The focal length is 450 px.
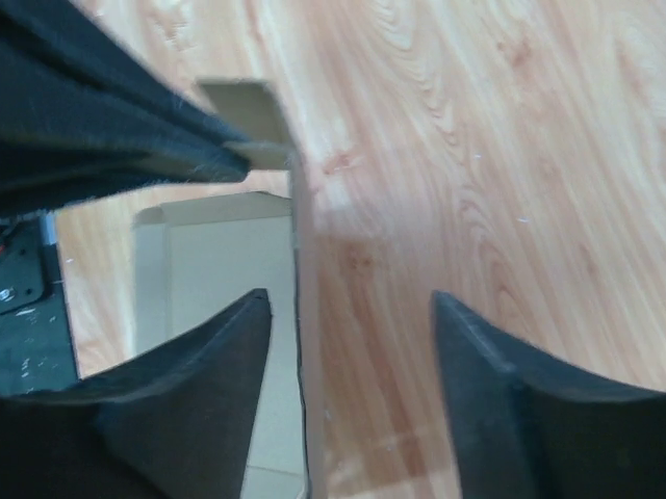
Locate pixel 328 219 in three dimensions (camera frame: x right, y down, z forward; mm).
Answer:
(-3, -25, 384)

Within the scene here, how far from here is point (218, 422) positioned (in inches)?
3.64

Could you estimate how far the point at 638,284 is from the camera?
320 millimetres

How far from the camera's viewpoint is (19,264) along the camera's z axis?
43.6 cm

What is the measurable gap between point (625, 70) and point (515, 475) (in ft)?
1.289

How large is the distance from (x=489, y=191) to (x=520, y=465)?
0.315 metres

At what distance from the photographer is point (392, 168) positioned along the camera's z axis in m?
0.379

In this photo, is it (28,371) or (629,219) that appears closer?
(629,219)

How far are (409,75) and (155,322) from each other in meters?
0.315

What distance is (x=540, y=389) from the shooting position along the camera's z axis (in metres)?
0.065

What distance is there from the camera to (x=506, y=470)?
0.076 meters

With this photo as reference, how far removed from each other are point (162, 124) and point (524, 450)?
0.373 feet

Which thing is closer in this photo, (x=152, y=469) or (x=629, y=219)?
(x=152, y=469)

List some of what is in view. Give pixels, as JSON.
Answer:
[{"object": "box", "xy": [221, 261]}]

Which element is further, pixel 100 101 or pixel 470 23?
pixel 470 23

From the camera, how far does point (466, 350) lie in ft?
0.330

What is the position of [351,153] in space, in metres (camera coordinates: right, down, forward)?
(0.017, -0.084, 0.390)

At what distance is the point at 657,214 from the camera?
0.325 m
